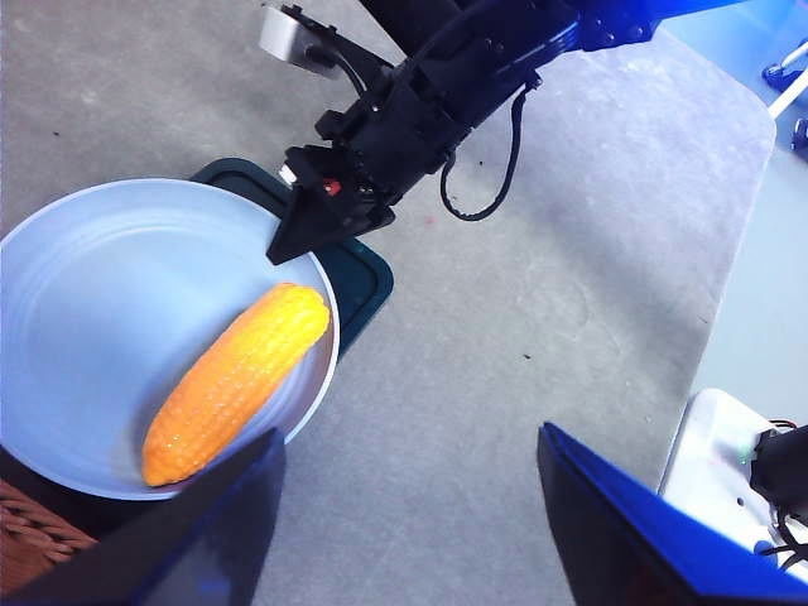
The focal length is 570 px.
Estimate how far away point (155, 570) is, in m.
0.073
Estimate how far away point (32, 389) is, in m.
0.314
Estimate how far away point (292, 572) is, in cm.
32.3
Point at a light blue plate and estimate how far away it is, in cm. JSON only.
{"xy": [128, 274], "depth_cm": 37.1}
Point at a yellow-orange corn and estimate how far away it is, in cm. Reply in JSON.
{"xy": [236, 375], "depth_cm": 32.3}
